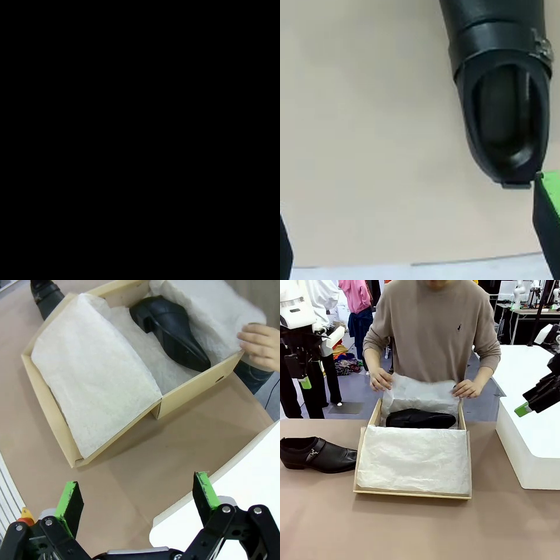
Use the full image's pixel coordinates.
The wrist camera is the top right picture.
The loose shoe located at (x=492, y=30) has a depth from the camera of three hundred nineteen millimetres.
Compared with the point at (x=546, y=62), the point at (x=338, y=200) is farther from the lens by one hundred fifty-eight millimetres.
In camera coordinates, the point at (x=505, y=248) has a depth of five hundred thirty millimetres.
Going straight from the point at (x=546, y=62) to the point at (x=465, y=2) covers seventy-eight millimetres.
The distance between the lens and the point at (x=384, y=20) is four hundred two millimetres.
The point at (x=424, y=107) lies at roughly four hundred forty-four millimetres from the camera.
